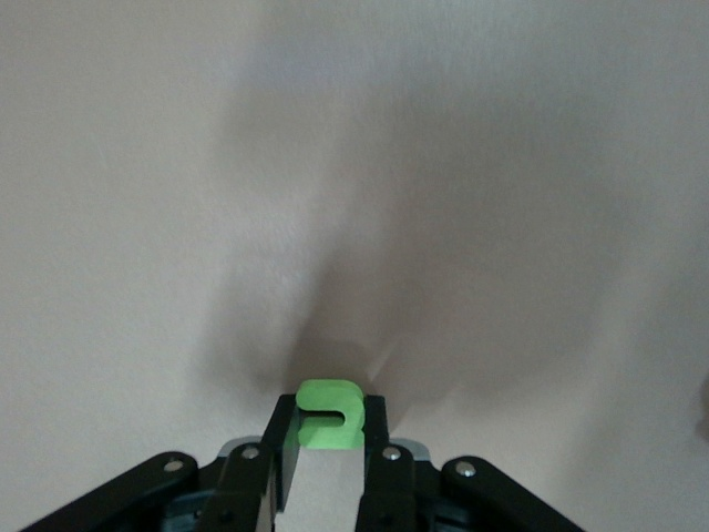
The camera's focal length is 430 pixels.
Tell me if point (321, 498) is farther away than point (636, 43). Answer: Yes
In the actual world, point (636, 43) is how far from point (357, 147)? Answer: About 96 millimetres, straight-line.
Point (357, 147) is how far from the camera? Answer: 145 millimetres from the camera.
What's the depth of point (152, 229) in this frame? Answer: It's roughly 152 millimetres from the lens.
